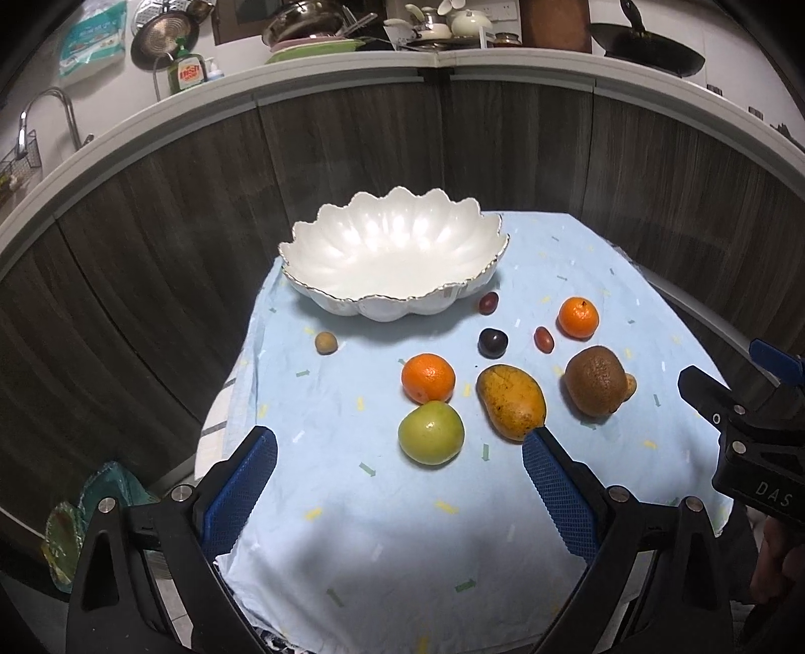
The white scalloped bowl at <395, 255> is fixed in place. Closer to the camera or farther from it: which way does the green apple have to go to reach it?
farther
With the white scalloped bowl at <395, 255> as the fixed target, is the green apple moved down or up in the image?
up
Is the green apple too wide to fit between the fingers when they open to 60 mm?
No
